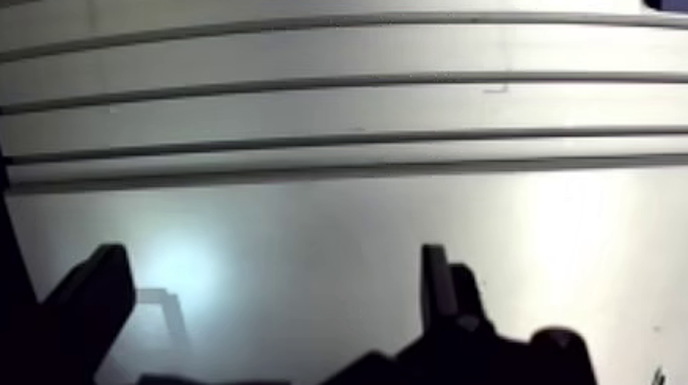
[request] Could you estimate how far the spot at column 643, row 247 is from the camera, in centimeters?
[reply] 53.2
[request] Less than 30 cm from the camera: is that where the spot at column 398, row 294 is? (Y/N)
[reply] N.
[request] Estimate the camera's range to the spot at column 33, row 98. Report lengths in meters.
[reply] 0.489
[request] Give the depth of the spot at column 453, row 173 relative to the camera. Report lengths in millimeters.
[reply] 503
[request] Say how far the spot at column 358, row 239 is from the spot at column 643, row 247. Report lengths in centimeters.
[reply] 27.6
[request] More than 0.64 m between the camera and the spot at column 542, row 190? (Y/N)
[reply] N.
